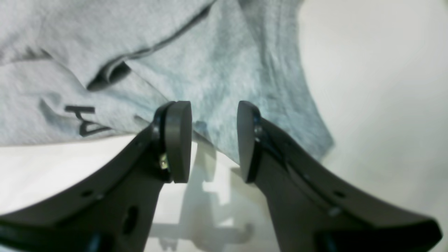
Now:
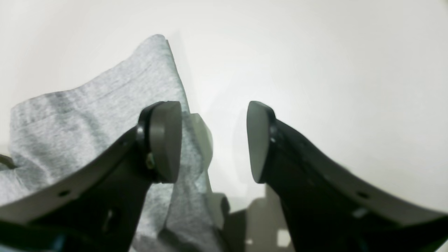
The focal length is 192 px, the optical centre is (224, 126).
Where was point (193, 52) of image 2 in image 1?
out of view
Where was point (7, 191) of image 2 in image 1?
[46, 23]
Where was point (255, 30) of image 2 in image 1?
out of view
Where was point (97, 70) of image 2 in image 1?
out of view
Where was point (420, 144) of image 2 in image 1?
out of view
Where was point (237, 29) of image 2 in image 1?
out of view
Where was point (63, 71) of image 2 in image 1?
out of view
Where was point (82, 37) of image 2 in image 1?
out of view
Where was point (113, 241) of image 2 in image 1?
on the gripper
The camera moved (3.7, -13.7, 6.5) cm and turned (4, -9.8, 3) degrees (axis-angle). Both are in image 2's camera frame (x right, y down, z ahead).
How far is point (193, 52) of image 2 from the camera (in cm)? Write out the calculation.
In image 1: out of view, so can't triangulate
Depth ~ 14.4 cm
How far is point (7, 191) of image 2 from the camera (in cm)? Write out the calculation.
In image 1: (46, 23)
Lens distortion: too large to triangulate
Depth ~ 16.0 cm
